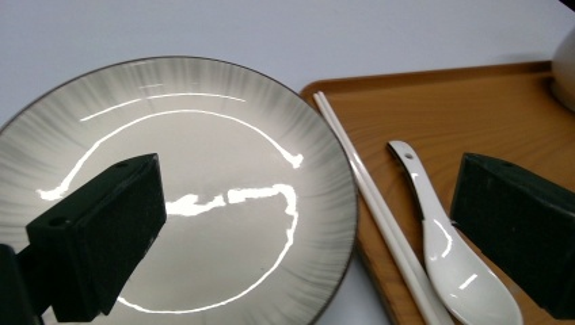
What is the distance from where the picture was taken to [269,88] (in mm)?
202

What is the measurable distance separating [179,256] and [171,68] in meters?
0.120

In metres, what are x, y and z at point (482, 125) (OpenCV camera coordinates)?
(0.178, -0.034, 0.267)

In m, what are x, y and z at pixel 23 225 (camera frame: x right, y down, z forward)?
(-0.121, 0.029, 0.134)

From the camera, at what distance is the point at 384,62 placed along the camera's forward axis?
29.5 cm

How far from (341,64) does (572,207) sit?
0.786 feet

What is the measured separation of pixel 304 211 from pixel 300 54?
162 millimetres

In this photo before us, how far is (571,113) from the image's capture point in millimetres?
312

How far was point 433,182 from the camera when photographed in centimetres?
21.6

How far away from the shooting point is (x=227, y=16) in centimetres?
28.3

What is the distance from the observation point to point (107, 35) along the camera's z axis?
234 millimetres

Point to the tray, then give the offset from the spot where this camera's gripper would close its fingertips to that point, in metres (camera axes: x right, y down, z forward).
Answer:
[461, 115], offset (0.149, -0.045, 0.156)

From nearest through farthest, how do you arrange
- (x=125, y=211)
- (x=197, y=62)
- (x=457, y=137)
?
1. (x=125, y=211)
2. (x=197, y=62)
3. (x=457, y=137)

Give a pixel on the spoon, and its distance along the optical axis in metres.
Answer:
[453, 264], 0.169 metres

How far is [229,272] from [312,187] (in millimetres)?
69

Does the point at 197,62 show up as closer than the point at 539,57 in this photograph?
Yes

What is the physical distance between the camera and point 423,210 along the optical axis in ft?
0.615

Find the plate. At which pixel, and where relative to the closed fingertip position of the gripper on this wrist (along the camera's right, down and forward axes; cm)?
(183,188), offset (-7.0, 1.3, 6.0)

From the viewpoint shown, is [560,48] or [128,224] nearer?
[128,224]

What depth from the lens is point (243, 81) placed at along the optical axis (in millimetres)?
204
